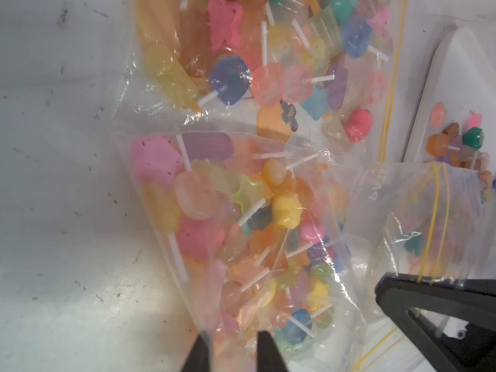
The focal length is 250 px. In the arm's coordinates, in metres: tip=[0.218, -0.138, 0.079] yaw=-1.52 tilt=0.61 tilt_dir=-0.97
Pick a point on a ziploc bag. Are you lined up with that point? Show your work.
Ziploc bag: pixel (234, 193)
Where the gripper would land if it went straight down: (186, 280)
Error right in the picture ≈ 0.021 m
Error up in the picture ≈ 0.049 m
Picture right, in the arm's axes = (cos(yaw), sin(yaw)) = (cos(-1.52), sin(-1.52)) = (0.051, -0.999)
Picture up, in the arm's axes = (-sin(yaw), cos(yaw)) = (0.999, 0.051)
Move = error right · picture right + error up · picture up = 0.021 · (0.051, -0.999) + 0.049 · (0.999, 0.051) = (0.050, -0.018) m
Target = tip + move = (0.218, -0.138) + (0.050, -0.018) = (0.268, -0.156) m
Distance to move = √(0.050² + (-0.018)²) = 0.053 m
Lined up (within 0.02 m)? 0.053 ≥ 0.02, so no
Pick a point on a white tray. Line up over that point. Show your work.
White tray: pixel (464, 83)
Where the gripper would land if it went straight down: (186, 280)
Error right in the picture ≈ 0.313 m
Error up in the picture ≈ 0.141 m
Picture right, in the arm's axes = (cos(yaw), sin(yaw)) = (cos(-1.52), sin(-1.52)) = (0.051, -0.999)
Picture up, in the arm's axes = (-sin(yaw), cos(yaw)) = (0.999, 0.051)
Move = error right · picture right + error up · picture up = 0.313 · (0.051, -0.999) + 0.141 · (0.999, 0.051) = (0.157, -0.305) m
Target = tip + move = (0.218, -0.138) + (0.157, -0.305) = (0.375, -0.443) m
Distance to move = √(0.157² + (-0.305)²) = 0.343 m
Lined up to begin with (within 0.02 m)? 0.343 ≥ 0.02, so no
